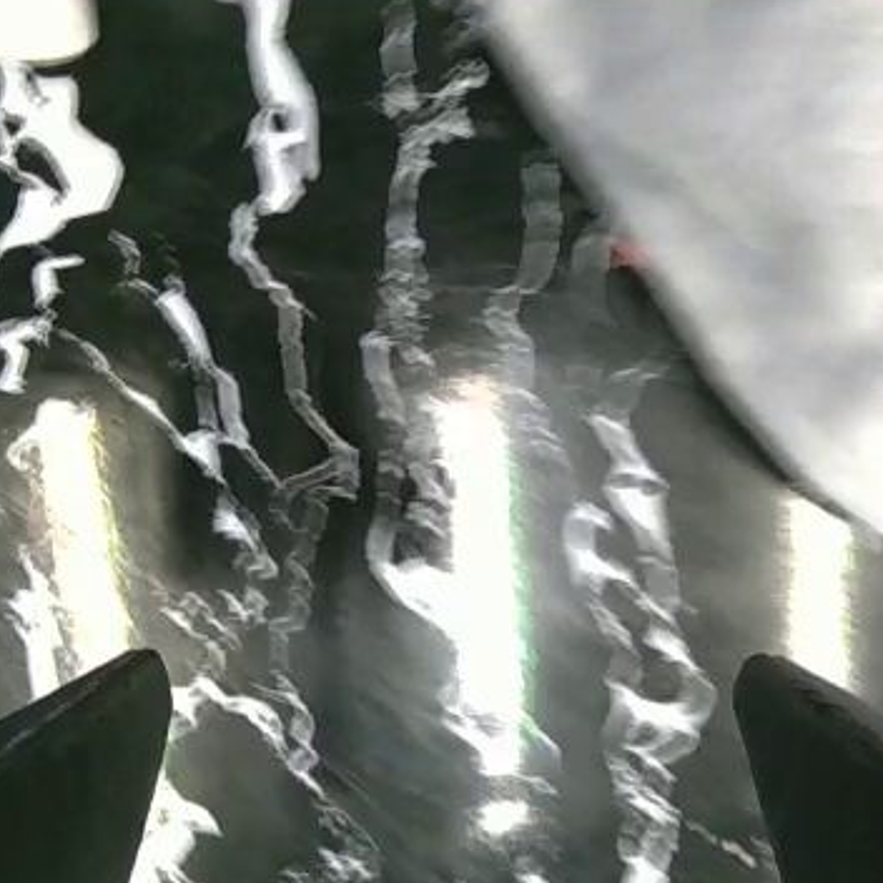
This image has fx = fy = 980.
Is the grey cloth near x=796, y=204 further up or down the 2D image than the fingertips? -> up
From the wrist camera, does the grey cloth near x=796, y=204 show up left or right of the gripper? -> right
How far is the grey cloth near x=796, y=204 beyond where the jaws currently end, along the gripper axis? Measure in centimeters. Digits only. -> 11.2
